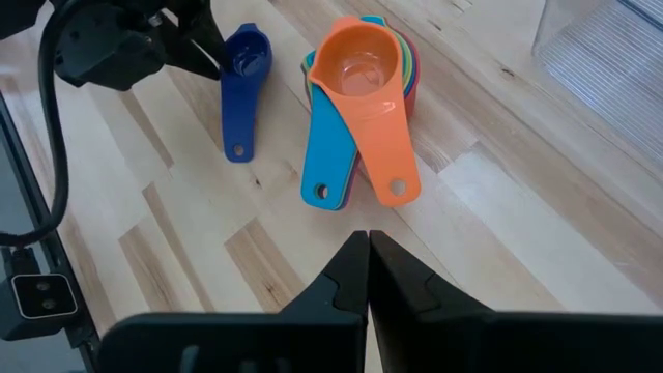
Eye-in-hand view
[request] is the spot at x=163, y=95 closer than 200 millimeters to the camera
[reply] No.
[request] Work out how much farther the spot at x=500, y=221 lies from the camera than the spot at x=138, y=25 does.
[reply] 50 millimeters.
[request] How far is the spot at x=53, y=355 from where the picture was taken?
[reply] 304 millimeters.
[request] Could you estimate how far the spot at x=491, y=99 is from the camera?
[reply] 273 millimeters.
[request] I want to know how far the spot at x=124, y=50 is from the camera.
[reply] 192 millimeters.
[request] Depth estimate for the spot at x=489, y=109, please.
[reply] 271 millimeters.
